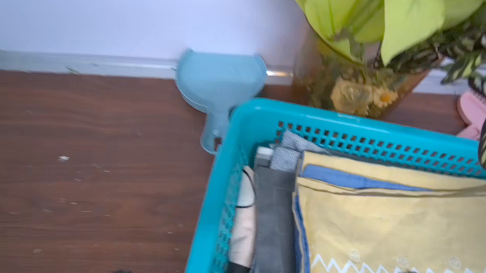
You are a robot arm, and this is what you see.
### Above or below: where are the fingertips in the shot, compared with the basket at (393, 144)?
below

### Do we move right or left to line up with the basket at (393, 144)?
right

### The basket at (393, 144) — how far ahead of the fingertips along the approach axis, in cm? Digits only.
19.1

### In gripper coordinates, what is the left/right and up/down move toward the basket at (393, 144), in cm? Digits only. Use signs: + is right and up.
14.8, -7.3

